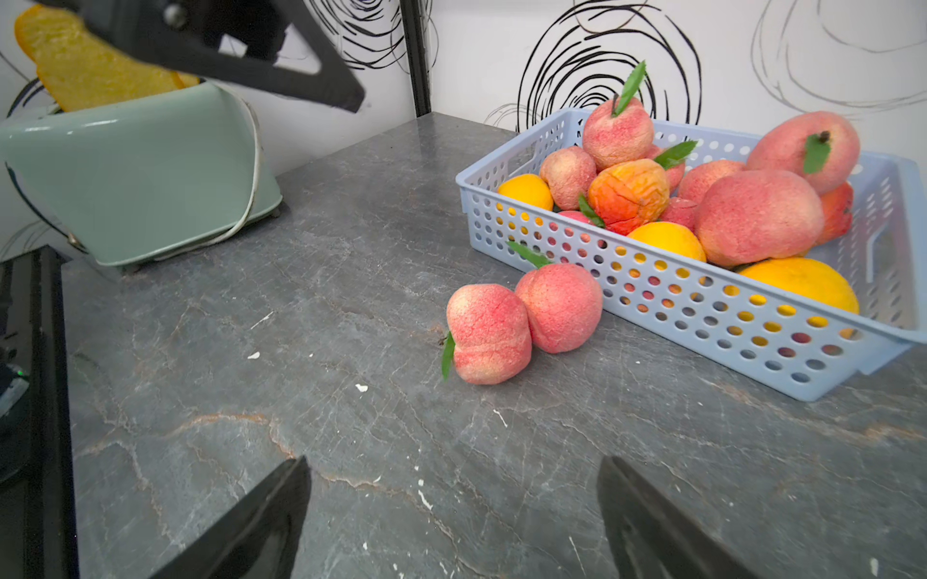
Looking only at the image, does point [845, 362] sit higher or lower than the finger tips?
Higher.
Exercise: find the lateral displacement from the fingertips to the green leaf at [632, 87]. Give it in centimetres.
Right by 18.0cm.
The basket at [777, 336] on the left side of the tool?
No.
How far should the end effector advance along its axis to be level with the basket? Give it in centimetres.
11.9cm.
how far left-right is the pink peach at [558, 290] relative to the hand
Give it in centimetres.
Right by 7.7cm.
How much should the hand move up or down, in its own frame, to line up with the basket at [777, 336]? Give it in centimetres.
Down by 3.6cm.
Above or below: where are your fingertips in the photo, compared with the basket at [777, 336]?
Below.
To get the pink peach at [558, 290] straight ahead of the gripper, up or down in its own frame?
Down.
